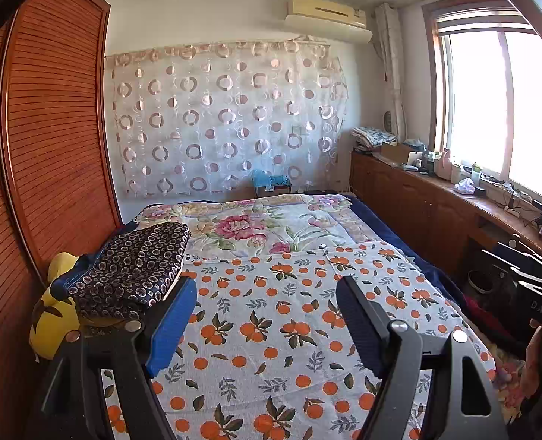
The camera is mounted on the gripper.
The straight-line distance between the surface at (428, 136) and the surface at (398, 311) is 1.93 m.
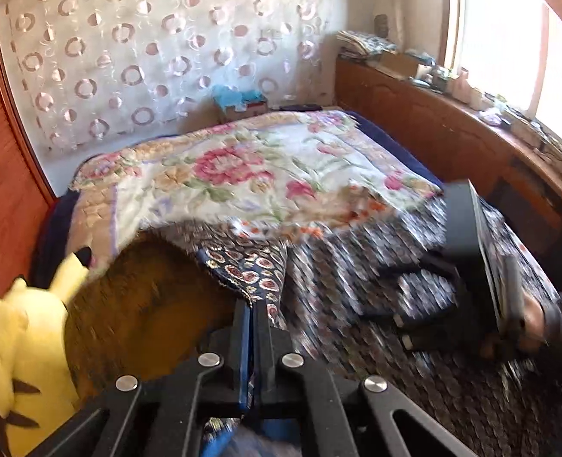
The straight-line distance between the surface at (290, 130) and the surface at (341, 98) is 1.13 m.
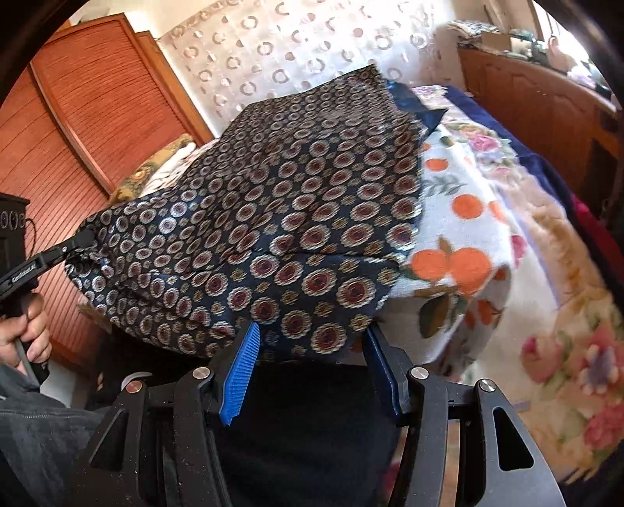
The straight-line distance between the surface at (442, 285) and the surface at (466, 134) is 0.82 m.
